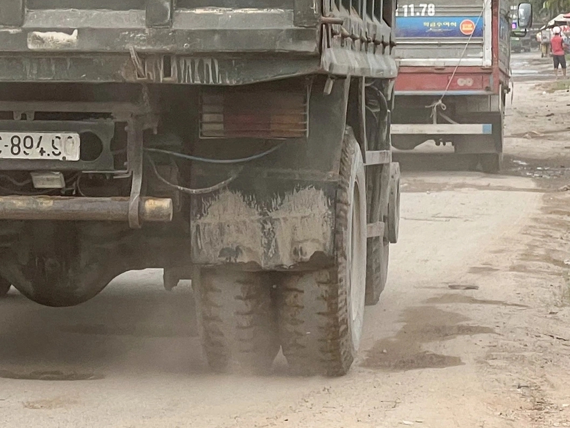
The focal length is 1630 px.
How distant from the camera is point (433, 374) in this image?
24.1 ft

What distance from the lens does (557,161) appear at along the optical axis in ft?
71.0

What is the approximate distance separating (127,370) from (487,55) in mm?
12331

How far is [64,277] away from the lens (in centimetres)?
731

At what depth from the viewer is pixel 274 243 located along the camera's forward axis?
21.8 feet

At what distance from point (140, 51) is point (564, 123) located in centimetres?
2343

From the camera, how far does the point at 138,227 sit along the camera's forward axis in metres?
6.78

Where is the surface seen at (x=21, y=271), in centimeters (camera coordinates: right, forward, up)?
(-119, 731, -26)

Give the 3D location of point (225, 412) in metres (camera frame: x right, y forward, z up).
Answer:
(-0.23, 6.44, -0.78)

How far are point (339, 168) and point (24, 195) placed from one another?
134 cm

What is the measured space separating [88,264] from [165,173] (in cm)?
77

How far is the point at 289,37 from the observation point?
6117 millimetres

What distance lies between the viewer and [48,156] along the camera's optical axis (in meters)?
6.39

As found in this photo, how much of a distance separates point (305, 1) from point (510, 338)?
2.87 m

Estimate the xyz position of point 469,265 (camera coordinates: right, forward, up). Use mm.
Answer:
(1276, 11444, -354)

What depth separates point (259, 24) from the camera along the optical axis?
6140mm

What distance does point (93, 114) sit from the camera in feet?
21.4

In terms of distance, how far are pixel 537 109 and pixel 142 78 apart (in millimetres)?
28908
